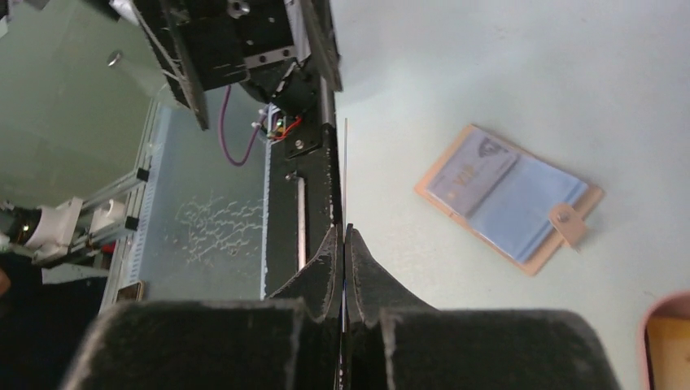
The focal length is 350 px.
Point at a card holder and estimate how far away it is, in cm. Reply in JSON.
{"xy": [523, 206], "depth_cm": 34.7}
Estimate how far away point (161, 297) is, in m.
0.617
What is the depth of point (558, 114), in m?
0.370
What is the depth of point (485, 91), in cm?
42.8
